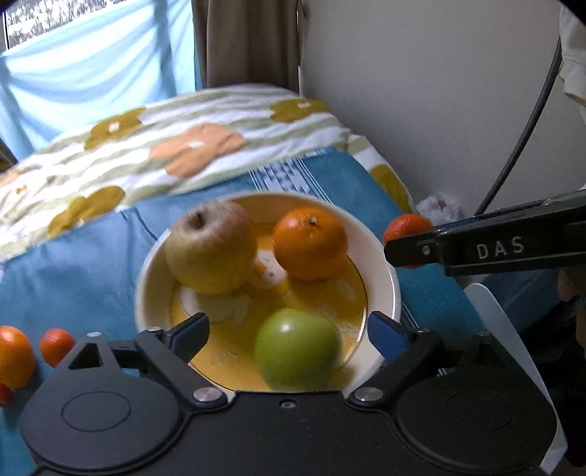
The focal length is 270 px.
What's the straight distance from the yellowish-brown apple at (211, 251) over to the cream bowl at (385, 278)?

Roughly 13.5 cm.

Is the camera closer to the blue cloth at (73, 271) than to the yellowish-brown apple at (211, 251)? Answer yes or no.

No.

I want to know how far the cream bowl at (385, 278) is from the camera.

Roughly 20.9 cm.

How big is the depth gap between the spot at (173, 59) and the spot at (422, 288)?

Roughly 84.7 cm.

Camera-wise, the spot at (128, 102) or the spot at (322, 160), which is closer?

The spot at (322, 160).

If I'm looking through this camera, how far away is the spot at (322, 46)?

Roughly 94.8 cm.

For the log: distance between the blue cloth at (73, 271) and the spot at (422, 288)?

Roughly 36.0 cm.

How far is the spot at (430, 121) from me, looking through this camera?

Roughly 67.7 cm.

